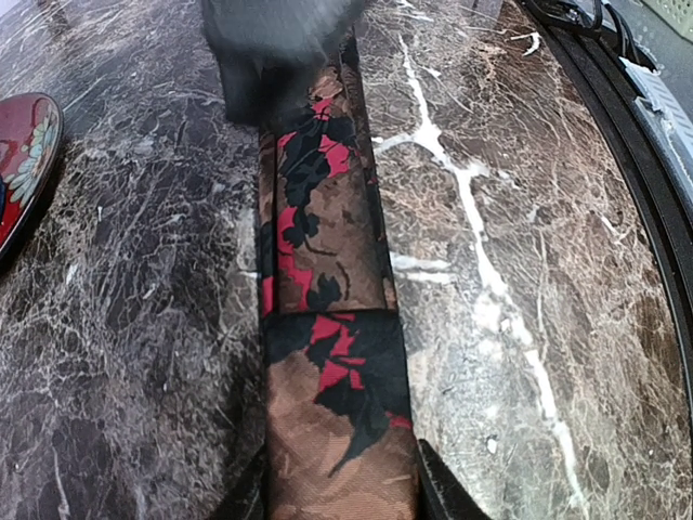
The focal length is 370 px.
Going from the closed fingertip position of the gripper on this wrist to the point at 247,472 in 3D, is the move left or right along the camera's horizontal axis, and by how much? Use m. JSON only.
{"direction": "left", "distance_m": 0.023}

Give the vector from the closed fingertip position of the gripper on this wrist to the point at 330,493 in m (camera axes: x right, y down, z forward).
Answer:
(-0.004, -0.009, -0.029)

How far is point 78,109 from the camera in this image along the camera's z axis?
173 mm

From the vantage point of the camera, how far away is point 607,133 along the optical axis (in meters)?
0.172

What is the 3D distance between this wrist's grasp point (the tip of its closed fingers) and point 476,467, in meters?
0.041

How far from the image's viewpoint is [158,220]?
0.135 metres

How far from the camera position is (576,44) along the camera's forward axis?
0.744 ft

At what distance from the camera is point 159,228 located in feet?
0.438

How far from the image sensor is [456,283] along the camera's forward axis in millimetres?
124

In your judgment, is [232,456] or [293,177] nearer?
[232,456]

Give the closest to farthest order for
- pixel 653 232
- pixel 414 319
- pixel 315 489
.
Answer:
1. pixel 315 489
2. pixel 414 319
3. pixel 653 232

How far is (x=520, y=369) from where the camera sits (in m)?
0.110

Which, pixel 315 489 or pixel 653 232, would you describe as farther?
pixel 653 232

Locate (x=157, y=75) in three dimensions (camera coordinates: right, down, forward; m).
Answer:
(-0.107, -0.111, 0.185)

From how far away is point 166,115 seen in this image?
16.6cm

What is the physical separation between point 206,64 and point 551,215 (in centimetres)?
20.0

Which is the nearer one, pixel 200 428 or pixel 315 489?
pixel 315 489

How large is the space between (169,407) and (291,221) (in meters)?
0.071

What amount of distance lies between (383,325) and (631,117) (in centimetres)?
23.7

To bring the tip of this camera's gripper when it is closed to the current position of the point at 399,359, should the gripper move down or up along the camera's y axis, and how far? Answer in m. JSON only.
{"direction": "up", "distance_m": 0.032}

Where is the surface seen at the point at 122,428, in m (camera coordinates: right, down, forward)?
(-0.069, 0.054, 0.098)

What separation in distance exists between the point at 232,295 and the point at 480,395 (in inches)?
3.44

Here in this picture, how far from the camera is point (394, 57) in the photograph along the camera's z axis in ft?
0.628

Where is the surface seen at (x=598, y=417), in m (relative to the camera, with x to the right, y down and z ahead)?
(0.092, 0.055, 0.100)

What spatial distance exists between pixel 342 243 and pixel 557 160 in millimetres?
123

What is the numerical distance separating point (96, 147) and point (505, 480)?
22.4 cm

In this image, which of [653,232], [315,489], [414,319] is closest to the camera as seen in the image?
[315,489]
